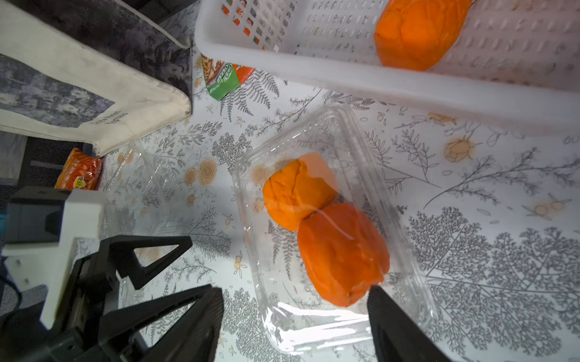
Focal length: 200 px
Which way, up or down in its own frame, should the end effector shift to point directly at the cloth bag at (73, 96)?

up

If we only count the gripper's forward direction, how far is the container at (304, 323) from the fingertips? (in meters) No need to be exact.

0.07

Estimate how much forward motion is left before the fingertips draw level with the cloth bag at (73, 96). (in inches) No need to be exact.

11

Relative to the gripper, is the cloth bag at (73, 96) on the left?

yes

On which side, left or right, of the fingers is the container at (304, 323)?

right

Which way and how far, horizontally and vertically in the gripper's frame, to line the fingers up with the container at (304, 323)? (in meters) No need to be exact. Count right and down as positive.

(0.01, 0.14)

